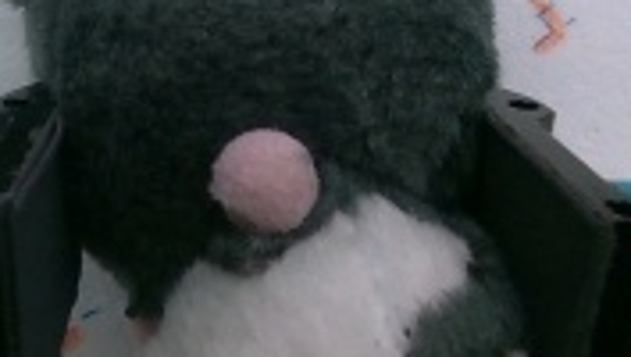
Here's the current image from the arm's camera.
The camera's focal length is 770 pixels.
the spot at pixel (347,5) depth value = 0.075 m.
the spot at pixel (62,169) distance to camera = 0.080 m.
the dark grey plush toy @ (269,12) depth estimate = 0.073 m.
